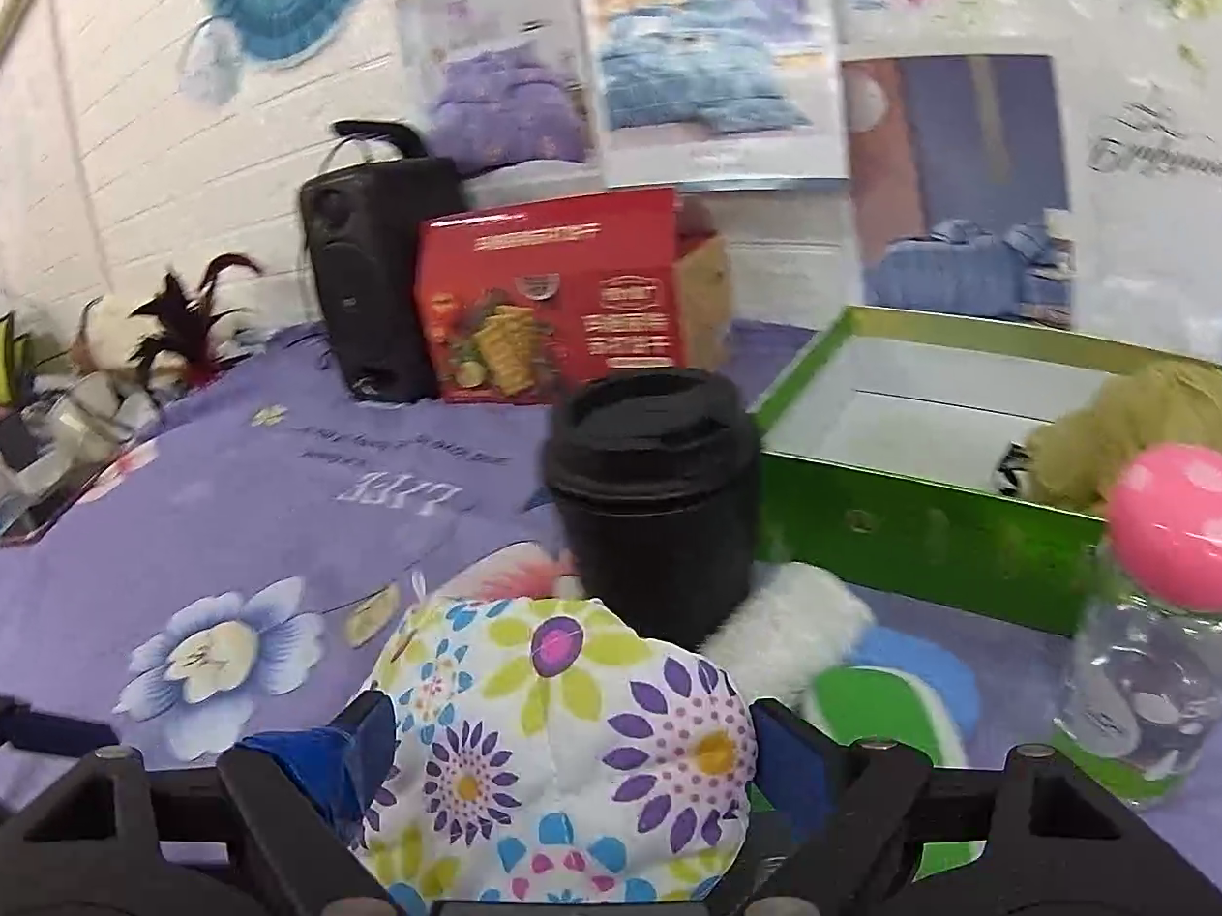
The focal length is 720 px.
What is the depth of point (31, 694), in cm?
35.4
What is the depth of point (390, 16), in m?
0.566
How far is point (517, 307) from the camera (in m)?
0.536
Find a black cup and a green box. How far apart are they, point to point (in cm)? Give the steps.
Black cup: at (647, 455), depth ≈ 23.3 cm
Green box: at (889, 424), depth ≈ 45.0 cm
Difference across the image ≈ 19.3 cm
Depth difference = 45.0 - 23.3 = 21.7 cm
Distance = √(difference across the image² + depth difference²) = √(19.3² + 21.7²) = 29.0 cm
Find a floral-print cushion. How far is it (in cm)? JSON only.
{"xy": [572, 755], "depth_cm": 11.8}
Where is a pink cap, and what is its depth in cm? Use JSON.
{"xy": [1195, 529], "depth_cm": 14.8}
